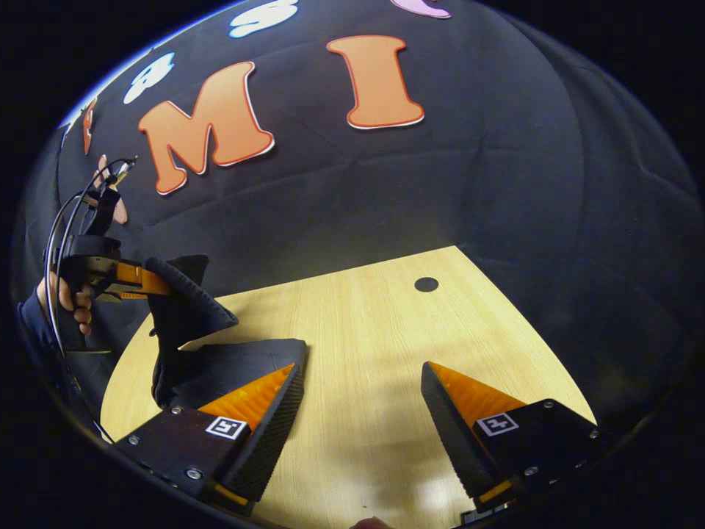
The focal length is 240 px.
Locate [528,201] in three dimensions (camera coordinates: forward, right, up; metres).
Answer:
(0.504, 0.492, 0.205)

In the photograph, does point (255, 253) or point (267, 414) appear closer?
point (267, 414)

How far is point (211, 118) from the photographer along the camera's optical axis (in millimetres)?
345

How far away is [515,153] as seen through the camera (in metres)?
0.422

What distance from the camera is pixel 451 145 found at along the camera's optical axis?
1.416ft

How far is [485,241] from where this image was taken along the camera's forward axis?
594mm

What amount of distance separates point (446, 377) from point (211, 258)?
0.667 metres

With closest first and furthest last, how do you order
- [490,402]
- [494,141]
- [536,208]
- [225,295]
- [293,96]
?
[490,402] < [293,96] < [494,141] < [536,208] < [225,295]

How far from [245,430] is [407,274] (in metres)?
0.541

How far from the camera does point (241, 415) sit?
8.2 centimetres

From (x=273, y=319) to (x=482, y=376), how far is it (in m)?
0.462

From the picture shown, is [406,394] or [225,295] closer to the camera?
[406,394]

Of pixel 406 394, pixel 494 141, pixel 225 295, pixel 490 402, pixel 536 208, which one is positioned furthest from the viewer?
pixel 225 295

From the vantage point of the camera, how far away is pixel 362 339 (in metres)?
0.422

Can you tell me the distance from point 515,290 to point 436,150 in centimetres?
54.5

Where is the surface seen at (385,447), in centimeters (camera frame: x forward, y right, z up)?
(22.0, 4.3, -27.7)

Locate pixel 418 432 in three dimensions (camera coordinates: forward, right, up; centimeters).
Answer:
(23.2, 8.8, -25.7)

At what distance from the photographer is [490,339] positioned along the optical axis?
0.340 m

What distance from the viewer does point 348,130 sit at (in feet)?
1.338

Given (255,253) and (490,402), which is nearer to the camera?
(490,402)

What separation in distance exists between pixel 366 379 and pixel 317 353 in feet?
0.385

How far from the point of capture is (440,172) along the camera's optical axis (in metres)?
0.478

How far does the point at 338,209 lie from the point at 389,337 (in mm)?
337
